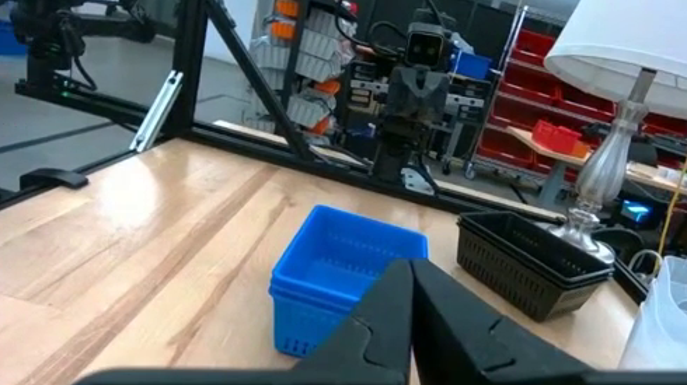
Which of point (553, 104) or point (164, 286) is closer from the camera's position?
point (164, 286)

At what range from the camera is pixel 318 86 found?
3.002 metres

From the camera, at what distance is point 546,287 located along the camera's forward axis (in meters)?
0.453

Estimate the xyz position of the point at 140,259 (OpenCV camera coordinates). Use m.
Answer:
(-0.182, 0.061, 0.414)

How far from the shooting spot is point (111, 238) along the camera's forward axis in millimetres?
435

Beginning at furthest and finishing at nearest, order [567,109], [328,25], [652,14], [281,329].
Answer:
[567,109] > [328,25] > [652,14] > [281,329]

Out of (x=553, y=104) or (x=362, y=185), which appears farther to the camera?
(x=553, y=104)

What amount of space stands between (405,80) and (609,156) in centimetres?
29.9

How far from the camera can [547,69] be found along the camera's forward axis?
0.654m

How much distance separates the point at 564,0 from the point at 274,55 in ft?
10.070

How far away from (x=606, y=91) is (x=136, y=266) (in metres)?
0.646

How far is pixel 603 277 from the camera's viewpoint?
0.478 meters

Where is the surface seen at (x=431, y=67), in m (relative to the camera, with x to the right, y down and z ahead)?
(0.114, -0.162, 0.585)

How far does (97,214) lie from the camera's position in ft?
1.542

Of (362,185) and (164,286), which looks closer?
(164,286)

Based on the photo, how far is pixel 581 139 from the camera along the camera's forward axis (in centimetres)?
249.7

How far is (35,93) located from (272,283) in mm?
690

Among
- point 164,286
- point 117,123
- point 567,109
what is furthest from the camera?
point 567,109

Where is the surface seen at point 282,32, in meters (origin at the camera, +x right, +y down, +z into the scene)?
(-0.352, -0.928, 2.661)

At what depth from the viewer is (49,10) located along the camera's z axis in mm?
736

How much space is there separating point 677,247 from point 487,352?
4.056 m

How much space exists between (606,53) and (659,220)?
11.871ft

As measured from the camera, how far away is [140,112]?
0.807 m
